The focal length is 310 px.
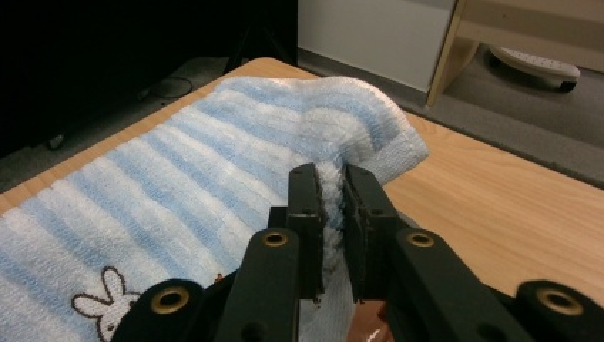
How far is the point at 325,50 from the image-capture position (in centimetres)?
151.4

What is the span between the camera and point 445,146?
345 mm

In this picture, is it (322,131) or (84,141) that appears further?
(84,141)

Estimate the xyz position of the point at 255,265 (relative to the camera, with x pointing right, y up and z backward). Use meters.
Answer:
(-0.009, -0.019, -0.061)

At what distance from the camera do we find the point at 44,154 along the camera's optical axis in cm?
120.8

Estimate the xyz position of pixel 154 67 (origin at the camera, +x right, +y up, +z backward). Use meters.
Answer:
(-0.643, 0.451, -1.348)

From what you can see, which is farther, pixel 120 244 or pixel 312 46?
pixel 312 46

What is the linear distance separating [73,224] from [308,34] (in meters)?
1.565

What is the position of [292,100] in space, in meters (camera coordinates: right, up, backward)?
(-0.005, 0.037, -0.165)

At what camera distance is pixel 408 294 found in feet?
0.202

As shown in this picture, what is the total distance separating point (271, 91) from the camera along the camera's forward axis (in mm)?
174

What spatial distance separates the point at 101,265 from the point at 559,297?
12.4 centimetres

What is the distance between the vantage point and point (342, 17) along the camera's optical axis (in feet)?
4.433

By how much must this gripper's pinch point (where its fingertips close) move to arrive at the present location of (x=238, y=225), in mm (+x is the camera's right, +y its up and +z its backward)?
(-32, -14, -3)

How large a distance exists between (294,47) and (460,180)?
1.218 m

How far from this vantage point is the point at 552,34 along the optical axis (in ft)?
3.264

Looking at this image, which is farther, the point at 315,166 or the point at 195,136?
the point at 195,136

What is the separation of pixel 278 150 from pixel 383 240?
0.077m

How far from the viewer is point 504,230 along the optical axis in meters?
0.269

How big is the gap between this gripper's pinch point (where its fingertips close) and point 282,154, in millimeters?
33

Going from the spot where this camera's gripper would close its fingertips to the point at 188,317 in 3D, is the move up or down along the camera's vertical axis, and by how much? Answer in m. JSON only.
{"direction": "down", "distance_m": 0.018}

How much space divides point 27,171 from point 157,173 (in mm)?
1381

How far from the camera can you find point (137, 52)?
1.257 m

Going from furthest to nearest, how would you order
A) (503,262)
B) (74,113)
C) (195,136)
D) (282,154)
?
(74,113) > (503,262) > (195,136) > (282,154)

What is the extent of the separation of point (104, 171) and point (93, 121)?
149.4 cm

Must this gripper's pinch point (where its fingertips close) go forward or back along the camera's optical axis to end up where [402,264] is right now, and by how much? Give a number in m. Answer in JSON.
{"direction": "back", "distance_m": 0.047}

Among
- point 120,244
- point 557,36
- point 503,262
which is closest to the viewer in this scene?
point 120,244
